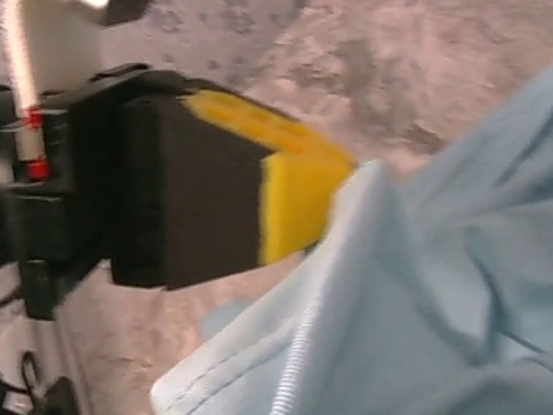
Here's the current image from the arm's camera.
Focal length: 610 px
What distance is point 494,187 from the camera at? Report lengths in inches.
14.1 in
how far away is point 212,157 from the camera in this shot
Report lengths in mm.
180 mm
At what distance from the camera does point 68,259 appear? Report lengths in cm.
16.9 cm
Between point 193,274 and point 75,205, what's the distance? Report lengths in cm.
4.4 cm
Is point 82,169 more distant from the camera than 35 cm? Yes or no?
no
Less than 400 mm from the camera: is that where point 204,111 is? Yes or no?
yes
